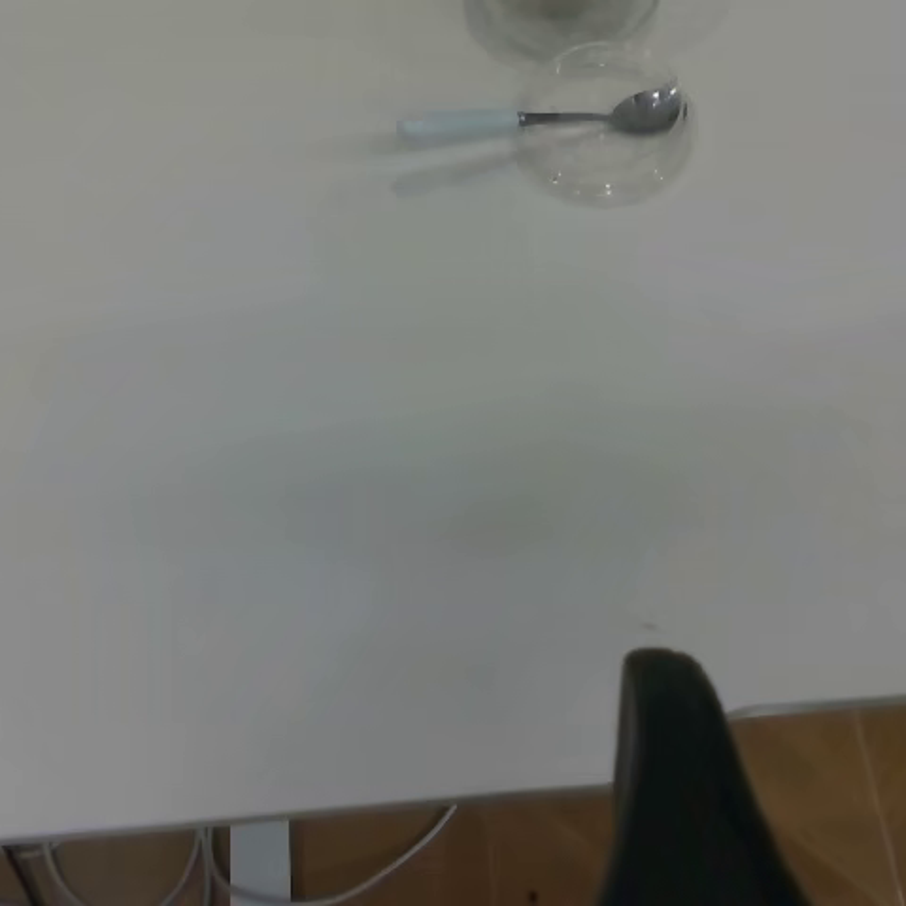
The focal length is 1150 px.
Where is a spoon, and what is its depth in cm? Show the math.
Position in the image: (650, 112)
Edge pixels: (408, 140), (683, 106)
Span in the image = √((683 − 408)² + (140 − 106)²) = 277 px
Real span ≈ 13.8 cm
Distance from the camera = focal length × real span ÷ span in the image = 1150 × 13.8 ÷ 277 = 57.3 cm
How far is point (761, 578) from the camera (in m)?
0.472
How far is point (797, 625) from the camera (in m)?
0.463
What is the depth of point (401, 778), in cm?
44.4
